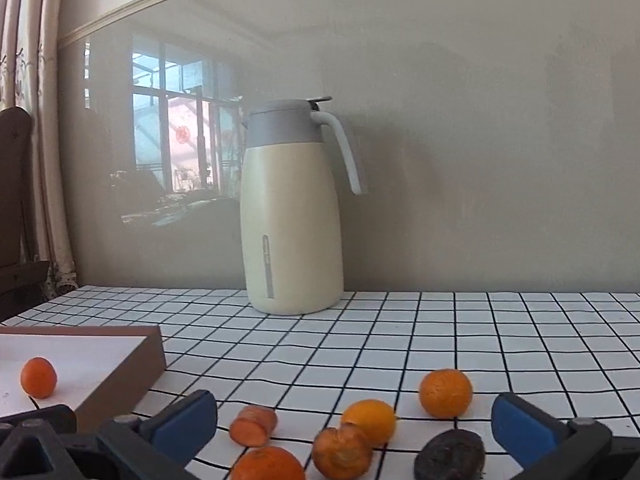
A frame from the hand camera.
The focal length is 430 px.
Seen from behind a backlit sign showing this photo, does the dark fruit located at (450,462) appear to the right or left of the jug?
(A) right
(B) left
(B)
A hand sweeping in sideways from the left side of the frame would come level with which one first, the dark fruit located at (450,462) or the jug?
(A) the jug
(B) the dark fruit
(A)
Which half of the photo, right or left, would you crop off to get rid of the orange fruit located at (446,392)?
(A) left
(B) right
(B)
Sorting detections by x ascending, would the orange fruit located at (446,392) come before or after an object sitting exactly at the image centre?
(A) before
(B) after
(B)
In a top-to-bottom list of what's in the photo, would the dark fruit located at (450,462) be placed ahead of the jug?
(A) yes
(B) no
(B)
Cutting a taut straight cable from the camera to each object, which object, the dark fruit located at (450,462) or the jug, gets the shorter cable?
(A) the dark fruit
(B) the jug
(A)
